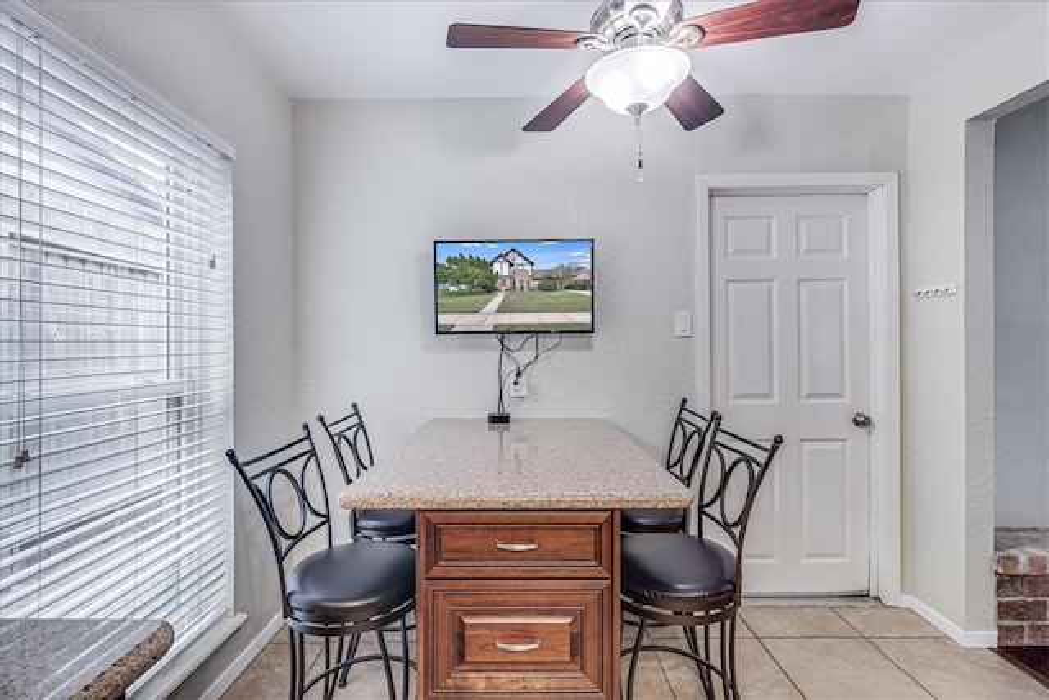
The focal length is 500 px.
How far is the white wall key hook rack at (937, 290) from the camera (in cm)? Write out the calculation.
Endpoints: (911, 296), (958, 288)
Actual size ~ 20.9 cm
Size in pixels = sqrt((958 - 911)**2 + (296 - 288)**2) = 48 px
Depth = focal length * actual size / size in pixels = 500 * 20.9 / 48 = 217.7 cm
